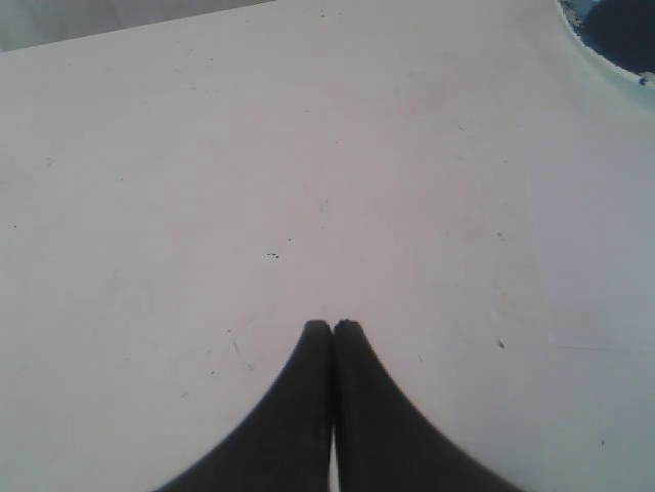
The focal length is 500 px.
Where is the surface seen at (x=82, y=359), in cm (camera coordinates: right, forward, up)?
(-14.3, 29.9, -8.0)

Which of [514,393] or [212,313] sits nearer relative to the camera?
[514,393]

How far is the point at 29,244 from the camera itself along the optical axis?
38.6 centimetres

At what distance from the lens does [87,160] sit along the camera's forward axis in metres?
0.46

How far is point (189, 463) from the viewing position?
0.799 feet

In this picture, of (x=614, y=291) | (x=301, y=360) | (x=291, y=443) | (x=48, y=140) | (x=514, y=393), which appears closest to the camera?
(x=291, y=443)

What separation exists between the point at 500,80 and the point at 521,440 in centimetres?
31.1

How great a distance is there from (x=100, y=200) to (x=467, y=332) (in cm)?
30.5

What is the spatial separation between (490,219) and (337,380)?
24.4 centimetres

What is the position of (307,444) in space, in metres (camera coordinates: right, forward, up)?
(-0.003, 0.069, -0.030)

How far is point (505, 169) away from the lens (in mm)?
343

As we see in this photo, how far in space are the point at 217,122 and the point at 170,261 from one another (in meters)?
0.17

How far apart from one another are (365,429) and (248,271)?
257 millimetres

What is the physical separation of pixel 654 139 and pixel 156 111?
0.43m

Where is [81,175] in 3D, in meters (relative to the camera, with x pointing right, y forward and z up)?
(-0.214, 0.444, 0.041)

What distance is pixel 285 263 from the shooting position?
0.32m

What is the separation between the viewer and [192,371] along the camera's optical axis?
0.28 meters

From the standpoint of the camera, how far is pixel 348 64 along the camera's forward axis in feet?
1.66

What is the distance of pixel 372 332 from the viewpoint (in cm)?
27.6

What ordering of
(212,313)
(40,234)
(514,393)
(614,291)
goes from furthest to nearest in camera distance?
1. (40,234)
2. (212,313)
3. (614,291)
4. (514,393)

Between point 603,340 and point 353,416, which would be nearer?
point 353,416

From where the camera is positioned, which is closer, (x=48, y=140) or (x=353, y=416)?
(x=353, y=416)

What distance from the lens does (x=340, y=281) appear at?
1.000ft
